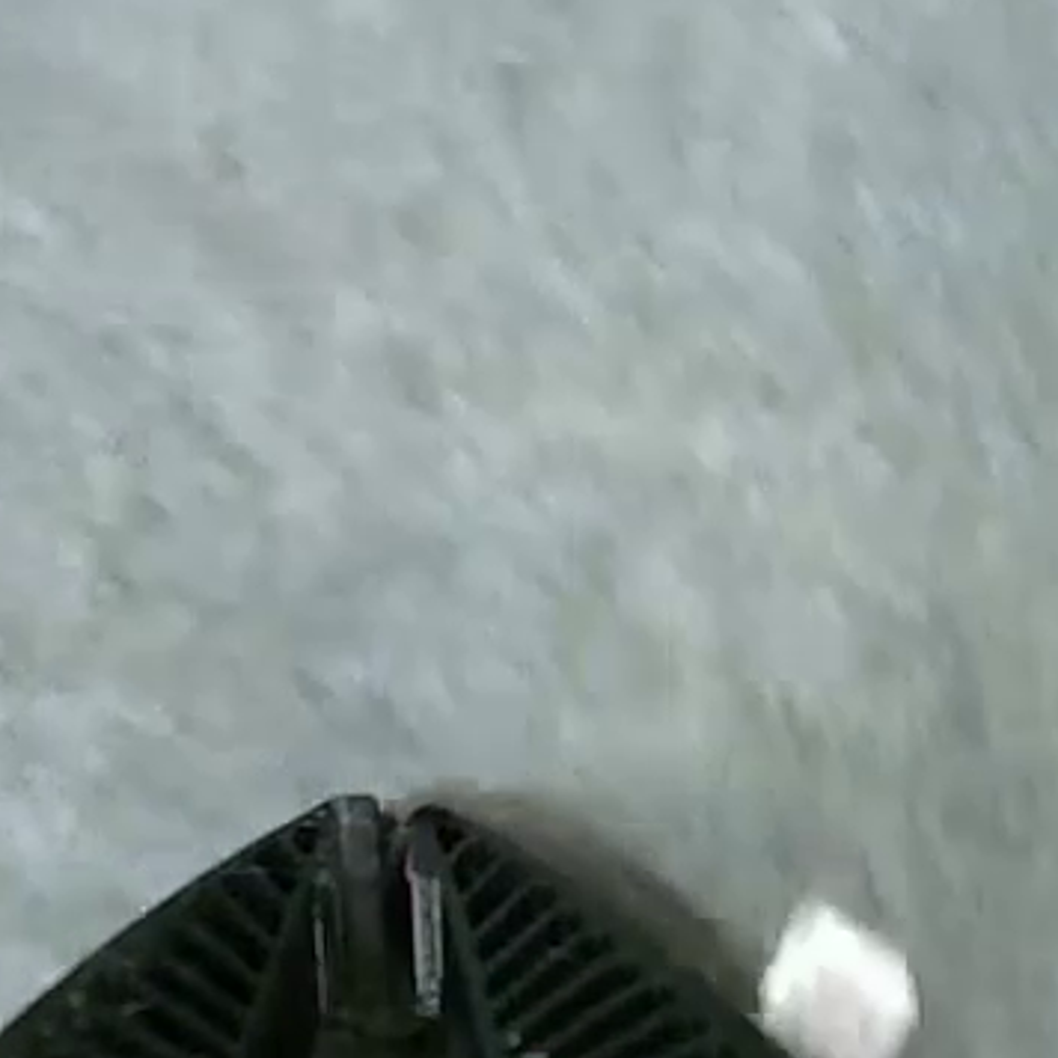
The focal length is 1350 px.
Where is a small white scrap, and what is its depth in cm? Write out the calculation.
Position in the image: (836, 1008)
Edge pixels: (761, 974), (904, 1040)
Apparent span = √((904 - 761)² + (1040 - 974)²) = 157 px
Physical span ≈ 1.8 cm
Distance from the camera = focal length · physical span / apparent span = 1350 · 1.8 / 157 = 15.5 cm
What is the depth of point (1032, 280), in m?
0.16
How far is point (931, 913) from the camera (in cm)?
15.2
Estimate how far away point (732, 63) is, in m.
0.16
